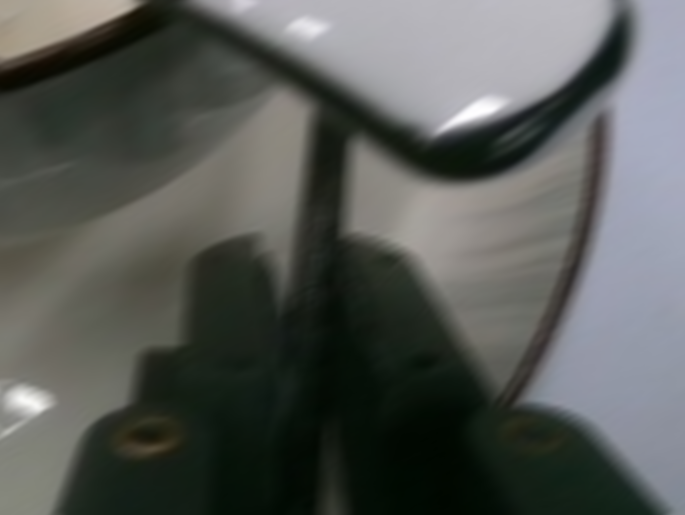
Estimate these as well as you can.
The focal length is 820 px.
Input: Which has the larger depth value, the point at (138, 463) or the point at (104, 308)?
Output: the point at (104, 308)
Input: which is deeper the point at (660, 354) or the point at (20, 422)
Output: the point at (660, 354)
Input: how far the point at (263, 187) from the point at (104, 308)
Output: 3.4 centimetres
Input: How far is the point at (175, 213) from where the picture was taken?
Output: 13.3 centimetres
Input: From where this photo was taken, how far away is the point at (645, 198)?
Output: 15.2 centimetres
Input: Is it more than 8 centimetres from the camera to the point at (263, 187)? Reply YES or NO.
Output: YES
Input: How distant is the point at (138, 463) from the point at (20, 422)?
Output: 6.1 centimetres
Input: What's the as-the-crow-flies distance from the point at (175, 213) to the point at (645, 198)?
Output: 8.1 centimetres
